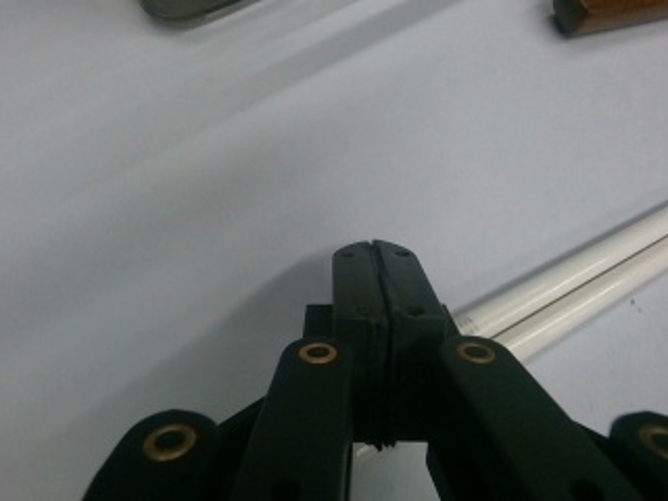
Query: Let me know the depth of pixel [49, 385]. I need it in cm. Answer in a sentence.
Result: The distance from the camera to pixel [49, 385] is 9.8 centimetres.
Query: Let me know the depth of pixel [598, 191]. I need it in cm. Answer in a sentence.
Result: The distance from the camera to pixel [598, 191] is 13.2 centimetres.
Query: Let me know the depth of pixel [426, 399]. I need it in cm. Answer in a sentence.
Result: The distance from the camera to pixel [426, 399] is 7.5 centimetres.
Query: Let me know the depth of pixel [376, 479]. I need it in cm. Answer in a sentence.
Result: The distance from the camera to pixel [376, 479] is 8.5 centimetres.
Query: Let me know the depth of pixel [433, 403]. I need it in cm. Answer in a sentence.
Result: The distance from the camera to pixel [433, 403] is 7.2 centimetres.
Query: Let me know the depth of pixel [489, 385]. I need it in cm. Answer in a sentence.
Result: The distance from the camera to pixel [489, 385] is 6.3 centimetres.
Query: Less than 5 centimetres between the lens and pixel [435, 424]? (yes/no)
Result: No
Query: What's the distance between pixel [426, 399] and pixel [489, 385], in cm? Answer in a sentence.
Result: Pixel [426, 399] and pixel [489, 385] sit about 1.5 centimetres from each other.
